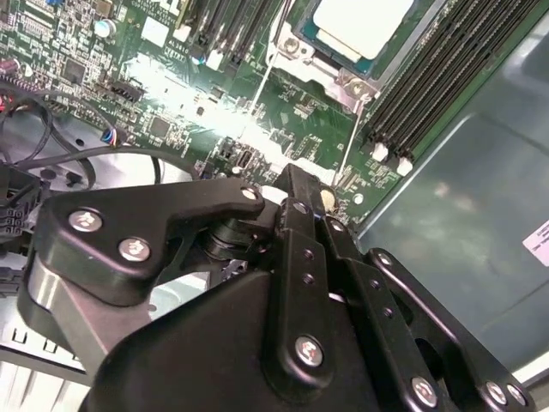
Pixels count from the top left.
How far off is the cpu near [356, 24] from whoever took this picture?
Options: 11.1 cm | 18.6 cm
Answer:
18.6 cm
Range to pixel [187, 100]?
Options: 21.8 cm | 35.9 cm
Answer:
21.8 cm
Find the distance between pixel [503, 159] and the camera.
Options: 54.3 cm | 17.5 cm | 30.9 cm
Answer:
17.5 cm
What's the camera depth reading for pixel [340, 12]?
Options: 38.3 cm | 80.5 cm | 18.3 cm | 168.9 cm
Answer:
18.3 cm
Which one's further back, pixel [256, 257] or pixel [222, 336]?
Options: pixel [256, 257] | pixel [222, 336]
Answer:
pixel [256, 257]
From the camera, how far is pixel [288, 100]?
Options: 31.5 cm | 21.8 cm | 66.1 cm | 45.7 cm
Answer:
21.8 cm
From the camera, how far is pixel [72, 363]?
Options: 32.9 cm | 23.0 cm
Answer:
23.0 cm
For the log: distance between the cpu near [356, 24] and pixel [222, 336]?
Options: 11.7 cm | 18.2 cm | 7.6 cm | 4.9 cm
Answer:
18.2 cm
